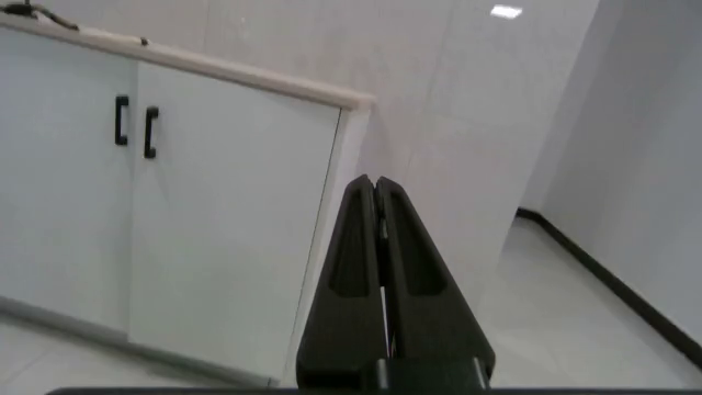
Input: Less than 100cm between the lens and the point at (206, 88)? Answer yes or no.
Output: yes
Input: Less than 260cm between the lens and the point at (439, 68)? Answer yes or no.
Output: yes
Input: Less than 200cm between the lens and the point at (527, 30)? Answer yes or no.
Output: yes
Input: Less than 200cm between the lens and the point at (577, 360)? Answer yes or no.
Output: yes
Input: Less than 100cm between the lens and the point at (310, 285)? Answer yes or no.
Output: yes
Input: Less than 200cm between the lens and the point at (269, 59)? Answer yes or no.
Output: yes
